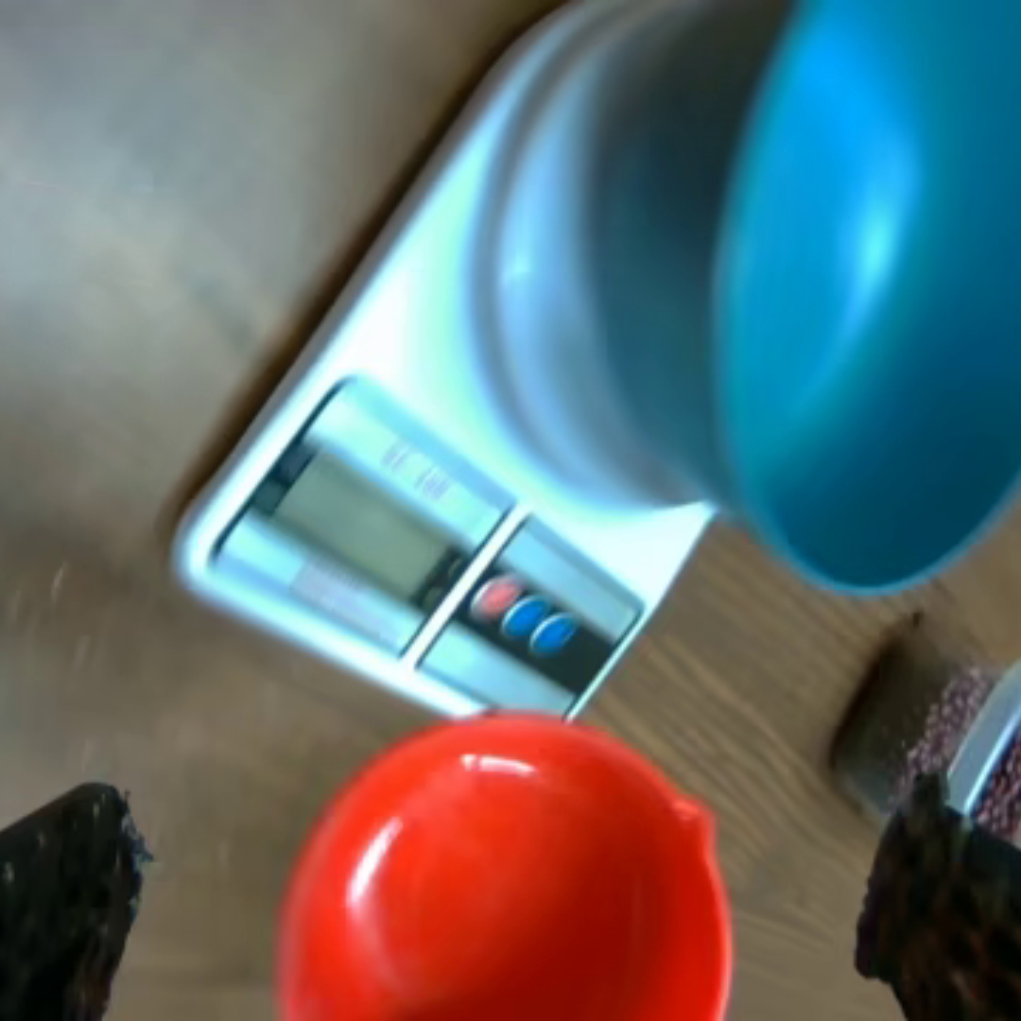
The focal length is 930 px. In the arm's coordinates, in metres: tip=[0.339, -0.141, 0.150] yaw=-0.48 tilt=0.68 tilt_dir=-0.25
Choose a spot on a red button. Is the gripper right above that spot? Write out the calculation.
Red button: pixel (494, 597)
Going straight down, the gripper lands at: (91, 488)
Error right in the picture ≈ 0.101 m
Error up in the picture ≈ -0.047 m
Picture right, in the arm's axes = (cos(yaw), sin(yaw)) = (cos(-0.48), sin(-0.48)) = (0.887, -0.462)
Picture up, in the arm's axes = (-sin(yaw), cos(yaw)) = (0.462, 0.887)
Move = error right · picture right + error up · picture up = 0.101 · (0.887, -0.462) + (-0.047) · (0.462, 0.887) = (0.068, -0.088) m
New position = tip + move = (0.339, -0.141) + (0.068, -0.088) = (0.407, -0.229) m
Distance to move = √(0.068² + (-0.088)²) = 0.111 m
Lined up (within 0.02 m)? 0.111 ≥ 0.02, so no
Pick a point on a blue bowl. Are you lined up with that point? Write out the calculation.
Blue bowl: pixel (866, 185)
Going straight down, the gripper lands at: (91, 488)
Error right in the picture ≈ 0.215 m
Error up in the picture ≈ 0.072 m
Picture right, in the arm's axes = (cos(yaw), sin(yaw)) = (cos(-0.48), sin(-0.48)) = (0.887, -0.462)
Picture up, in the arm's axes = (-sin(yaw), cos(yaw)) = (0.462, 0.887)
Move = error right · picture right + error up · picture up = 0.215 · (0.887, -0.462) + 0.072 · (0.462, 0.887) = (0.224, -0.035) m
New position = tip + move = (0.339, -0.141) + (0.224, -0.035) = (0.563, -0.176) m
Distance to move = √(0.224² + (-0.035)²) = 0.227 m
Lined up (within 0.02 m)? 0.227 ≥ 0.02, so no
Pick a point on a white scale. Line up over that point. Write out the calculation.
White scale: pixel (443, 523)
Going straight down, the gripper lands at: (91, 488)
Error right in the picture ≈ 0.082 m
Error up in the picture ≈ -0.019 m
Picture right, in the arm's axes = (cos(yaw), sin(yaw)) = (cos(-0.48), sin(-0.48)) = (0.887, -0.462)
Picture up, in the arm's axes = (-sin(yaw), cos(yaw)) = (0.462, 0.887)
Move = error right · picture right + error up · picture up = 0.082 · (0.887, -0.462) + (-0.019) · (0.462, 0.887) = (0.064, -0.055) m
New position = tip + move = (0.339, -0.141) + (0.064, -0.055) = (0.403, -0.196) m
Distance to move = √(0.064² + (-0.055)²) = 0.084 m
Lined up already (within 0.02 m)? 0.084 ≥ 0.02, so no
